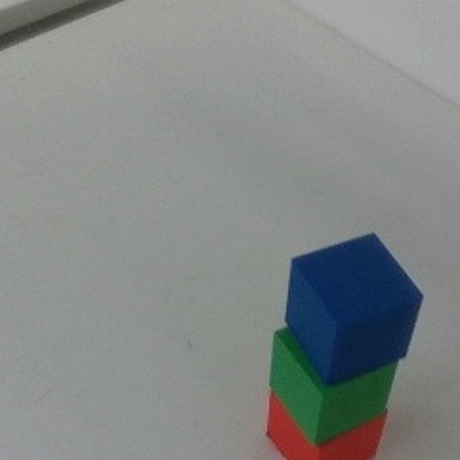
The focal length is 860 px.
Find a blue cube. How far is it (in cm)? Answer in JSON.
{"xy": [354, 294], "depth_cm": 42.4}
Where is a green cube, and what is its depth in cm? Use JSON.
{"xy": [329, 407], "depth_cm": 46.8}
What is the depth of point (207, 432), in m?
0.55
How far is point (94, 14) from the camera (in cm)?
83.0
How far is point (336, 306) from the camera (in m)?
0.42
